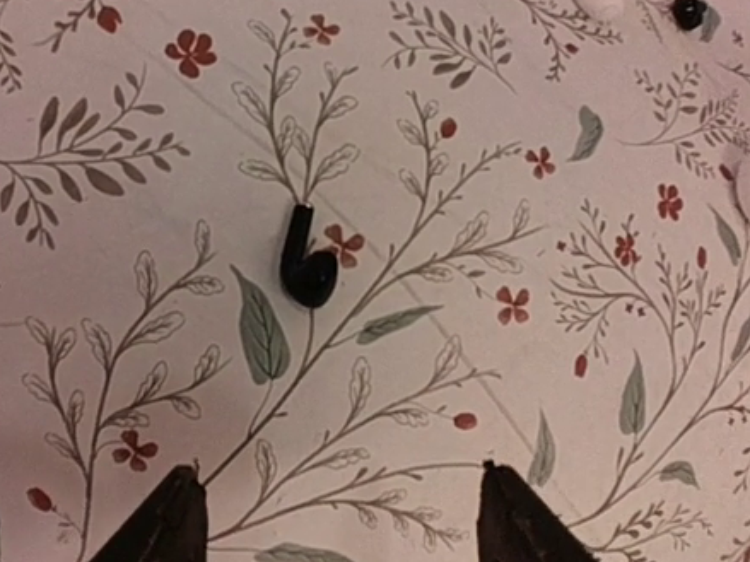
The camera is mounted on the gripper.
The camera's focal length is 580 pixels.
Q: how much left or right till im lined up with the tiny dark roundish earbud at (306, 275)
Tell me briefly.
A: About 10 mm left, I think.
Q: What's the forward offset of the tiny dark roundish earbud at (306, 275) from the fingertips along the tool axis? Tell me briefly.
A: Close to 75 mm.
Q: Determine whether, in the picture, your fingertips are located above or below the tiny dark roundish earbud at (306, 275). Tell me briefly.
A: In the picture, the fingertips are below the tiny dark roundish earbud at (306, 275).
